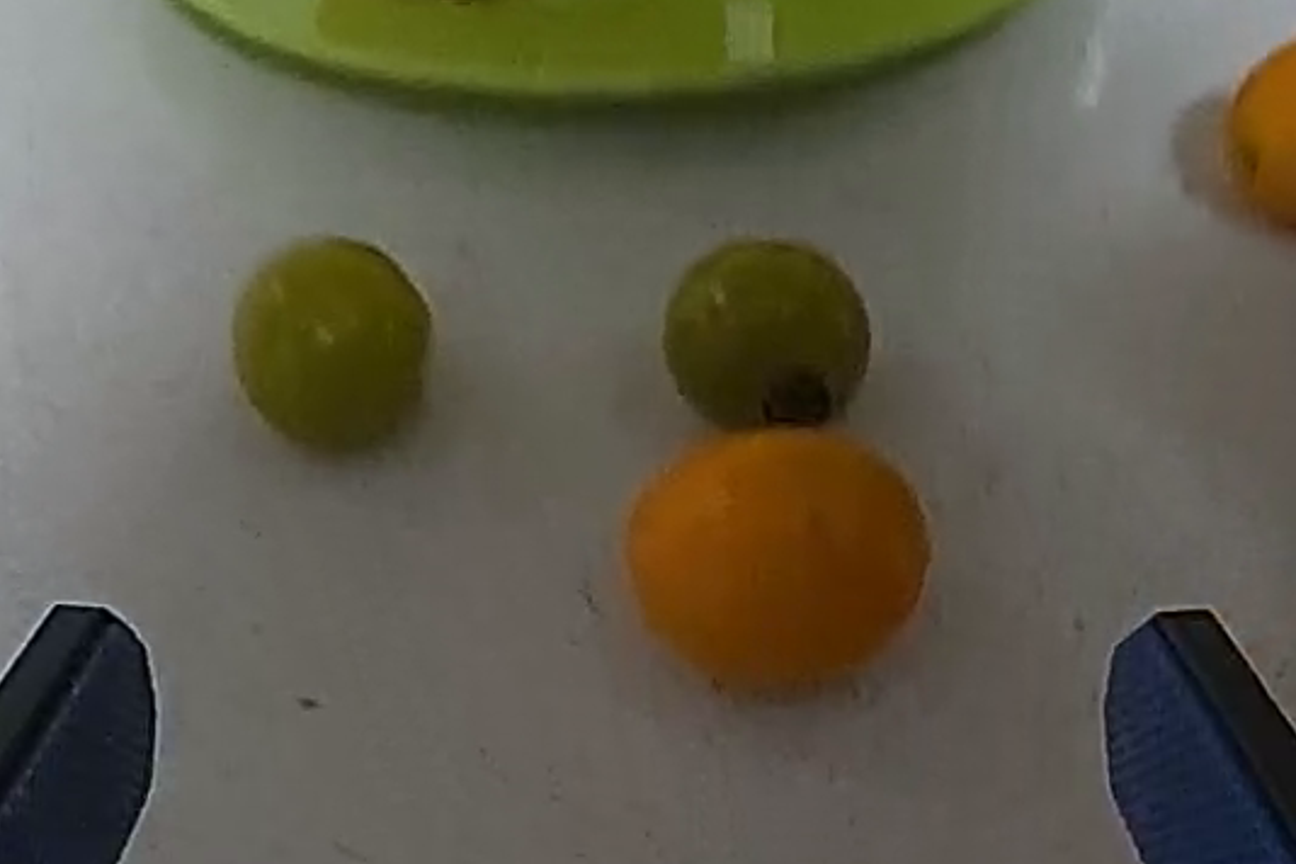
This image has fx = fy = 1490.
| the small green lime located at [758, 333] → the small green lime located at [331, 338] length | 2.3 inches. |
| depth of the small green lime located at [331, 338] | 7.8 inches. |
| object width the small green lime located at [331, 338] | 1.1 inches. |
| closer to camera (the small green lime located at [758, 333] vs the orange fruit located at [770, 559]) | The orange fruit. |
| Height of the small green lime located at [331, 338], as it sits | 1.0 inches. |
